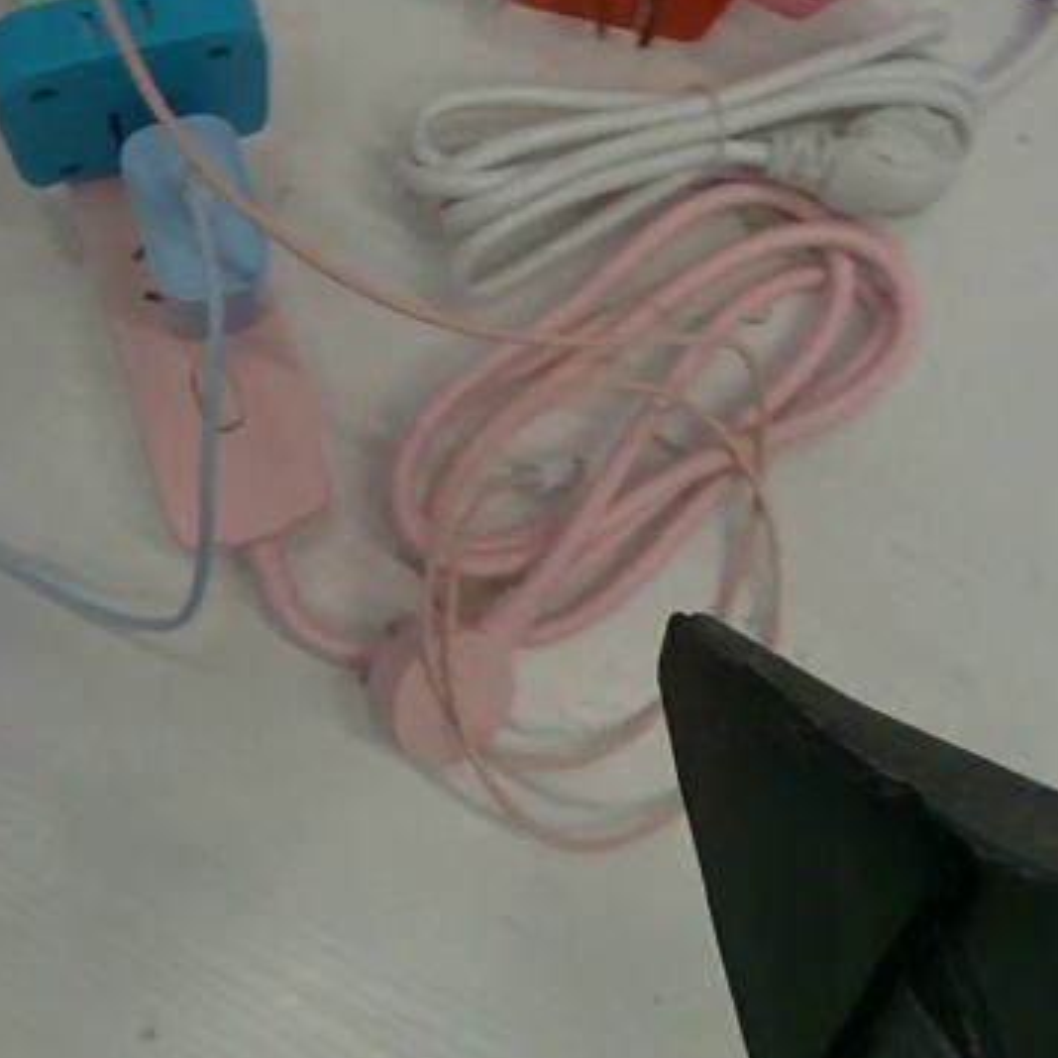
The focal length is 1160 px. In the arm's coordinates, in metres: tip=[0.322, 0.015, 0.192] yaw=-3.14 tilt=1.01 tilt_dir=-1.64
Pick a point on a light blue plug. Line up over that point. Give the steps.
Light blue plug: at (153, 170)
Where the gripper would land: (278, 643)
Offset right in the image ≈ -0.033 m
Offset up in the image ≈ 0.104 m
Image right, in the arm's axes = (cos(yaw), sin(yaw)) = (cos(-3.14), sin(-3.14)) = (-1.000, -0.002)
Image up, in the arm's axes = (-sin(yaw), cos(yaw)) = (0.002, -1.000)
Move = offset right × image right + offset up × image up = -0.033 × (-1.000, -0.002) + 0.104 × (0.002, -1.000) = (0.033, -0.104) m
New position = tip + move = (0.322, 0.015) + (0.033, -0.104) = (0.355, -0.089) m
Length of the move = √(0.033² + (-0.104)²) = 0.109 m
Already lined up (within 0.02 m)? 0.109 ≥ 0.02, so no
